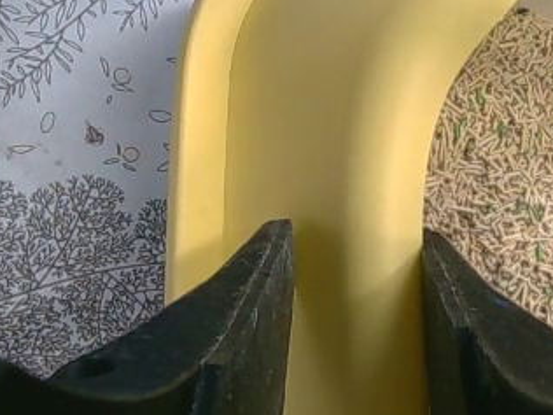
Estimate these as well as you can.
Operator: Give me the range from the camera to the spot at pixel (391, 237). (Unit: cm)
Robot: It's 12.9 cm away.
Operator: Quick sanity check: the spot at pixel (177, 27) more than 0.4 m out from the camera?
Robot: no
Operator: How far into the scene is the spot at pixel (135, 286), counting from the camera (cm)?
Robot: About 25.4 cm.
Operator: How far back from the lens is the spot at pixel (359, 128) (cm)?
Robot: I'd estimate 13.1 cm.
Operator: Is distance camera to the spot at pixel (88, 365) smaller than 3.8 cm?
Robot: no
